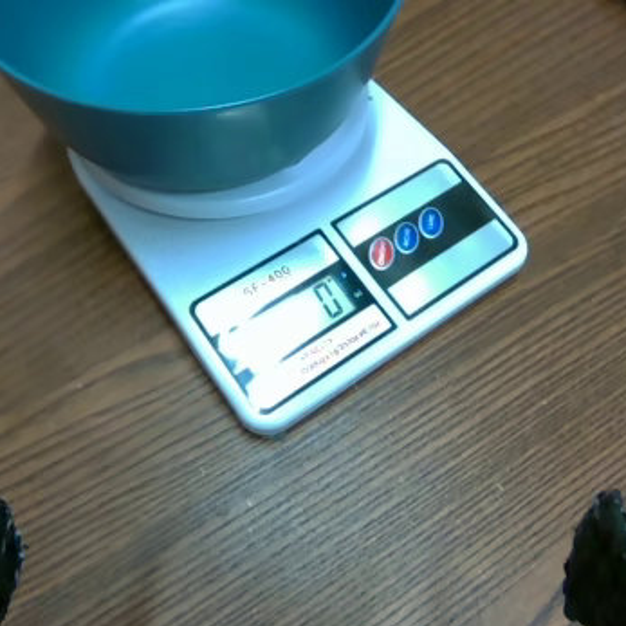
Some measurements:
sideways move to the blue bowl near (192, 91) (cm) = left 5.2
gap fingertips the white scale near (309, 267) (cm) = 16.5
forward distance from the jaw tips along the gripper's pointing direction to the blue bowl (cm) = 21.8
